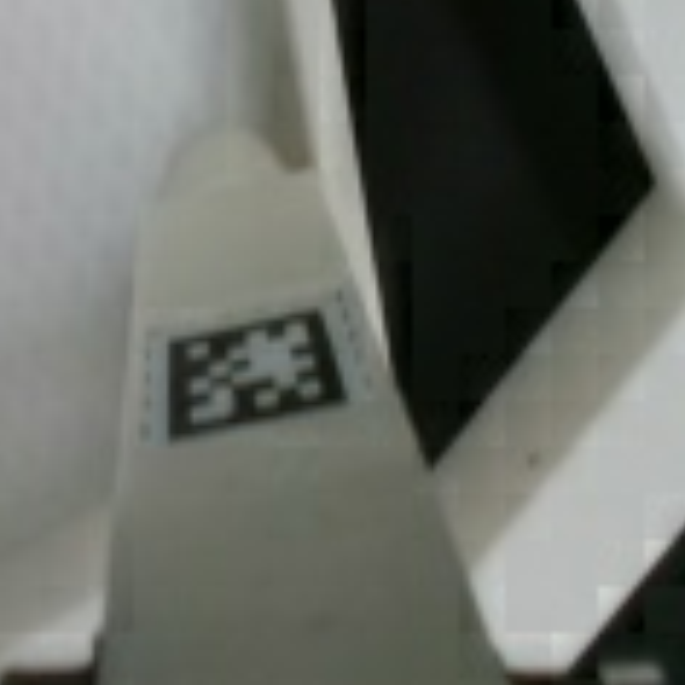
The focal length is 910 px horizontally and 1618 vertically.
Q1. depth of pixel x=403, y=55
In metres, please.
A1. Looks like 0.19 metres.

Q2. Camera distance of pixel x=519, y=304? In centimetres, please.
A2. I'd say 20 centimetres.

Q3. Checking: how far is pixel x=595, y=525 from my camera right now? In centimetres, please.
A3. About 18 centimetres.

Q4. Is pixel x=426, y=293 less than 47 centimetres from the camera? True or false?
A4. True

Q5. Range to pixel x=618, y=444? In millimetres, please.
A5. It's 175 millimetres away.

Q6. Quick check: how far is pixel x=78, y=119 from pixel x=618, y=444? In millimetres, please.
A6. It's about 108 millimetres.

